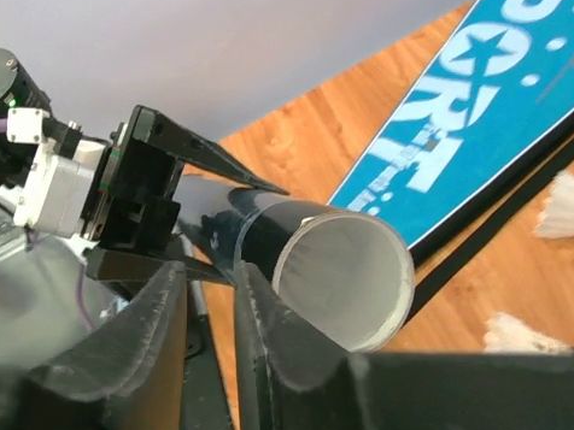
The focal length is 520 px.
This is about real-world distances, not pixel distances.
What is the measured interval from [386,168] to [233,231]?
1.333 ft

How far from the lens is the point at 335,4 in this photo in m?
0.798

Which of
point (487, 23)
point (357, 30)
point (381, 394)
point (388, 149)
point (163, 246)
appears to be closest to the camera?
point (381, 394)

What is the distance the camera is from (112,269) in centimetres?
31.7

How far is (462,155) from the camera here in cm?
62.7

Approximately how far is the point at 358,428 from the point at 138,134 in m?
0.301

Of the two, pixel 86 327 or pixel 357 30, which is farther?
pixel 357 30

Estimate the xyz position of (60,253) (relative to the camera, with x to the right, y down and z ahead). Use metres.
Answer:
(-0.379, 0.065, 0.825)

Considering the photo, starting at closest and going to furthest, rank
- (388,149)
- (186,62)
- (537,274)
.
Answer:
(537,274) → (388,149) → (186,62)

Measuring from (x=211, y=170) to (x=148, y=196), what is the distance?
0.048m

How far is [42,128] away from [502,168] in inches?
19.35

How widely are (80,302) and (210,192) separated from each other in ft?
1.528

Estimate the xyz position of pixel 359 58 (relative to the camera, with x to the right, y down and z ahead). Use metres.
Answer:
(0.117, -0.259, 0.877)

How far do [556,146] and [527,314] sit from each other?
202 mm

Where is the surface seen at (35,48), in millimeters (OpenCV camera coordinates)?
(-363, -242, 701)

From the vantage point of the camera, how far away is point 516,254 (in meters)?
0.552

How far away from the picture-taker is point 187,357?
0.615 m

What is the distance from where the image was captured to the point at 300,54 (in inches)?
33.05

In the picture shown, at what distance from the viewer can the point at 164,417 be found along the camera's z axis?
78mm

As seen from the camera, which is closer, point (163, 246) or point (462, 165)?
point (163, 246)

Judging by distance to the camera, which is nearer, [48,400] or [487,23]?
[48,400]

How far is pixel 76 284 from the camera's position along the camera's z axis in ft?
2.498

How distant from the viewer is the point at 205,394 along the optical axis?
0.579 m
